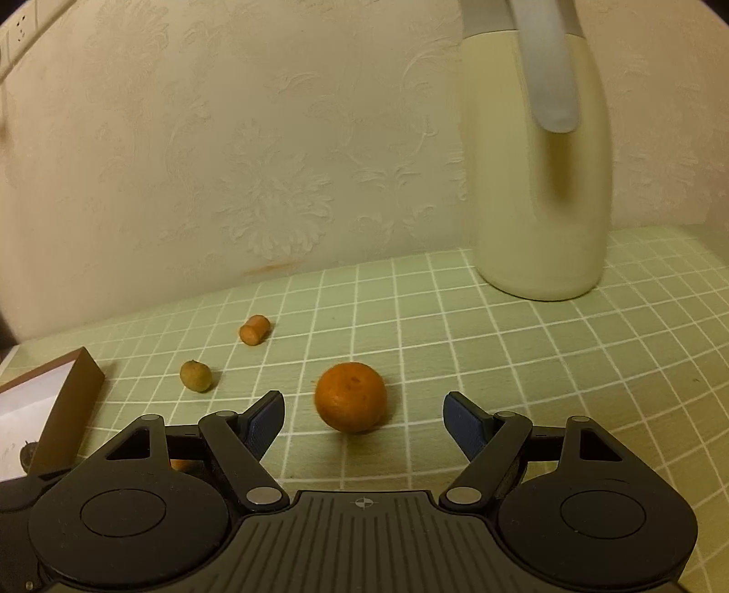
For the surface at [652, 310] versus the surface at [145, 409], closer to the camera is the surface at [652, 310].
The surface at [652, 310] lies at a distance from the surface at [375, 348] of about 24.4 cm.
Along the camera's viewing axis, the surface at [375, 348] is 25.9 cm out.
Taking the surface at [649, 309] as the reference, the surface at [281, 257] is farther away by 17.7 cm.
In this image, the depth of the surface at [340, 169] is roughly 33.3 cm.
